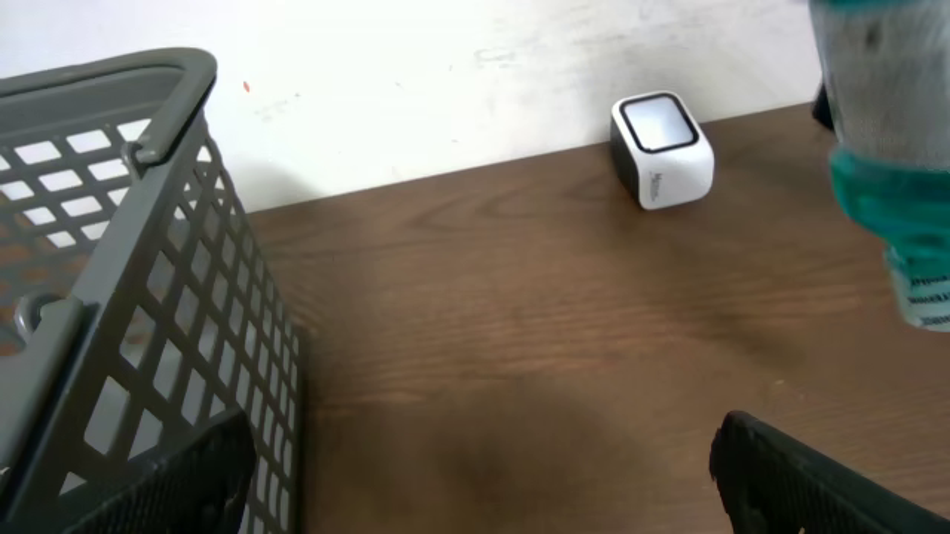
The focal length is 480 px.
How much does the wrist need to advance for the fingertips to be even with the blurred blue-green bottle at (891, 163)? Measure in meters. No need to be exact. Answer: 0.09 meters.
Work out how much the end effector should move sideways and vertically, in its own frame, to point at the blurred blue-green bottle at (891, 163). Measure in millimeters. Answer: Shift 144 millimeters to the right and 32 millimeters up.
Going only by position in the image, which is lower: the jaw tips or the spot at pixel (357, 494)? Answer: In the image, the spot at pixel (357, 494) appears lower than the jaw tips.
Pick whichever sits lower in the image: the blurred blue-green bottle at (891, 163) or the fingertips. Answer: In the image, the fingertips appear lower than the blurred blue-green bottle at (891, 163).
